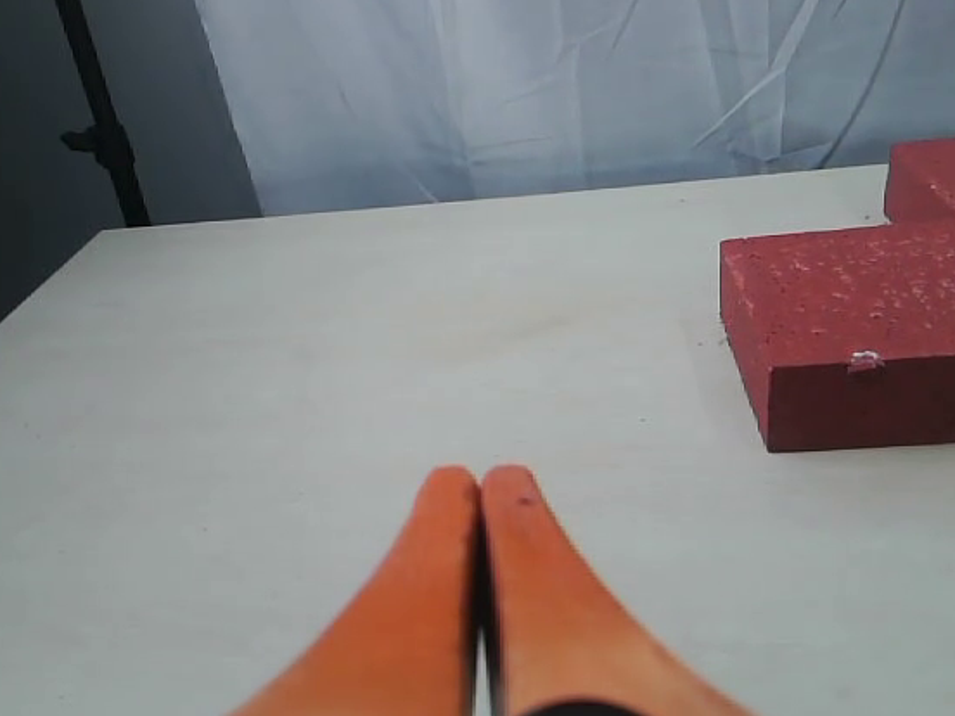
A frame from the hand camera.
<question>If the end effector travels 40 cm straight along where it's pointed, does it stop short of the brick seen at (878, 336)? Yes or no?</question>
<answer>No.</answer>
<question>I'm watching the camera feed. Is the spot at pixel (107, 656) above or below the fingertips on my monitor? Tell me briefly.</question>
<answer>The spot at pixel (107, 656) appears below the fingertips in the 2D image.</answer>
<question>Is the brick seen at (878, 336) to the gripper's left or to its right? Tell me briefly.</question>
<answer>Hmm, right.</answer>
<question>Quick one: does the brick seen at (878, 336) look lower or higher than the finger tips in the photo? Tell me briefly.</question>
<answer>In the photo, the brick seen at (878, 336) appears higher than the finger tips.</answer>
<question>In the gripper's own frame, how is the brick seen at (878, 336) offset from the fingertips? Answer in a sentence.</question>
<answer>It's 17.7 cm to the right, 7.2 cm down and 24.7 cm forward.</answer>
